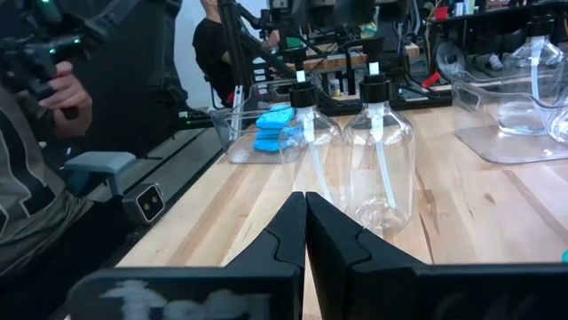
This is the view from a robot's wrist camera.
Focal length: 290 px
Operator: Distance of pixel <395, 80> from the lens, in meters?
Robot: I'd say 0.663 m.
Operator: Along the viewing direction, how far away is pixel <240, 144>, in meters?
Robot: Somewhere near 0.538 m.
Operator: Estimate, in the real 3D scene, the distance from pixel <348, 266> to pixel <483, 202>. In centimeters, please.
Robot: About 35.7 cm apart.
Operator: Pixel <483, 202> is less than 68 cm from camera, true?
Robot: Yes
